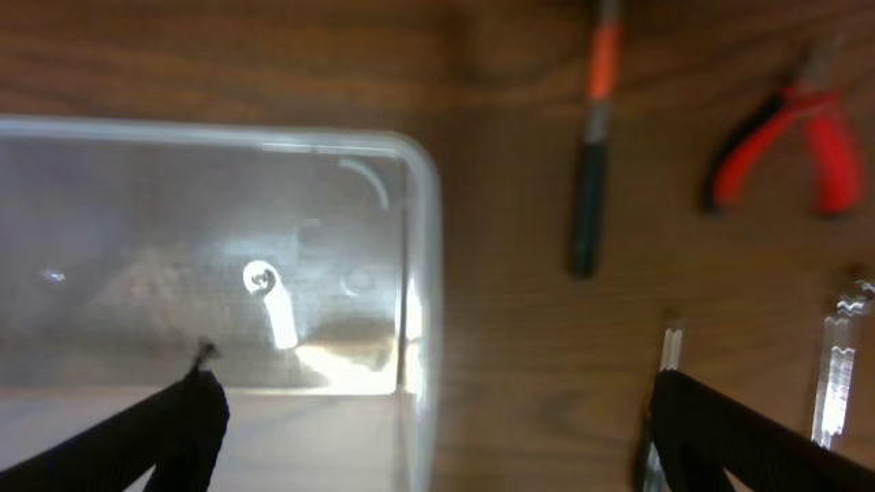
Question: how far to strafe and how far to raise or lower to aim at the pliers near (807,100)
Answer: right by 8.4in / up by 1.6in

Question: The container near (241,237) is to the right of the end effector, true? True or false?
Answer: false

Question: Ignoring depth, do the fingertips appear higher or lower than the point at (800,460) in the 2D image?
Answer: higher

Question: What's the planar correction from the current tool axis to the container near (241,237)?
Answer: left by 4.5in / down by 1.3in

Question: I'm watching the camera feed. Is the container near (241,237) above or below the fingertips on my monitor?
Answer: above

